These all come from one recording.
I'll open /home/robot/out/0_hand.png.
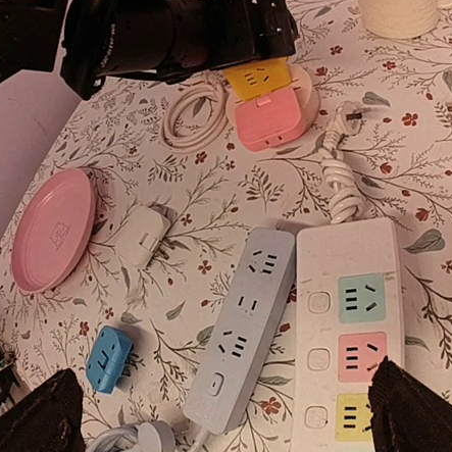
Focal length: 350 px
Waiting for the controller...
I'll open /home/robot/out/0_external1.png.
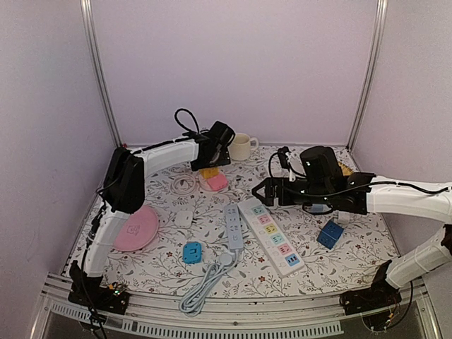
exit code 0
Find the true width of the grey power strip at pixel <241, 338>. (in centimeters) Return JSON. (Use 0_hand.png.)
{"value_cm": 4.8}

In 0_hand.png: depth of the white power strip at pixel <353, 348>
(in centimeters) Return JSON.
{"value_cm": 21.5}

